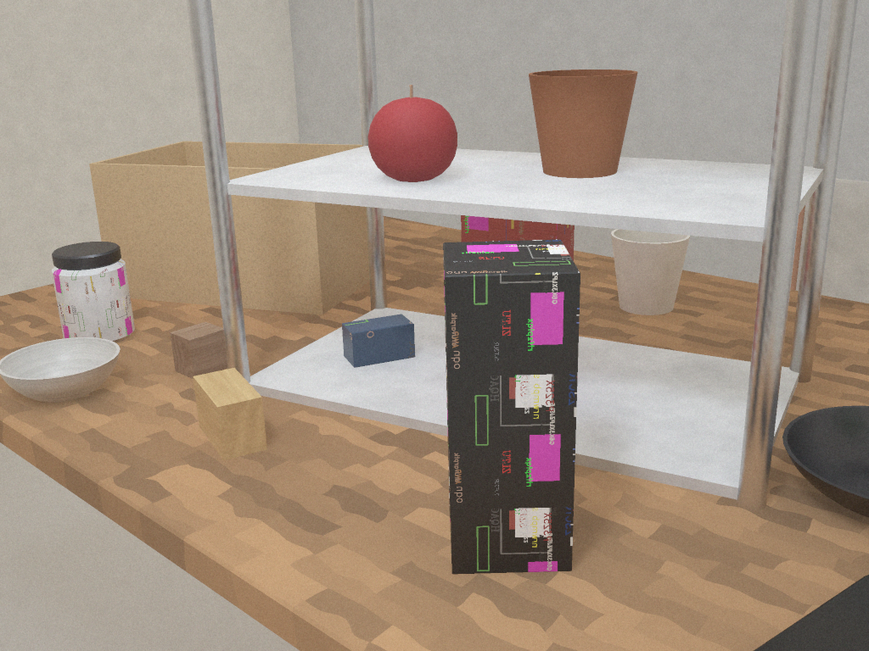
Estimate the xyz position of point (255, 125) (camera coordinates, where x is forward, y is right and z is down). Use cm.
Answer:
(413.5, -83.9, -93.9)

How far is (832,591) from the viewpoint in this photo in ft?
1.727

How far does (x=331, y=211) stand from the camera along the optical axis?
1039mm

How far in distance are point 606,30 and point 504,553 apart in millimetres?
2816

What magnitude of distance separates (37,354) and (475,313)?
55.4 cm

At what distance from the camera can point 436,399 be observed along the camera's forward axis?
0.780 metres

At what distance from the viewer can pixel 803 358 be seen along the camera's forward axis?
810 millimetres

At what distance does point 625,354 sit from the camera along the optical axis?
2.853 feet

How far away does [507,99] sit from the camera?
3.418m

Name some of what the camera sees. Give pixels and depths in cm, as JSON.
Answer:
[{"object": "jar", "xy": [92, 291], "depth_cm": 93.2}]

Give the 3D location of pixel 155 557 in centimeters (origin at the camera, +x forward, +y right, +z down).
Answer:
(213.3, -67.2, 56.0)

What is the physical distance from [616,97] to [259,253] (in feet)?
1.609

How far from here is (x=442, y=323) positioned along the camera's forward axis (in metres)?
0.972

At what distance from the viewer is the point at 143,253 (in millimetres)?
1094

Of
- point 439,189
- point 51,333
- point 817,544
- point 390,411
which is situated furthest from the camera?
point 51,333

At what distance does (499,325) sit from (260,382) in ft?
1.278

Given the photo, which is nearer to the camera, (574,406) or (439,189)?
(574,406)

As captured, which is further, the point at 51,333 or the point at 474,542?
the point at 51,333
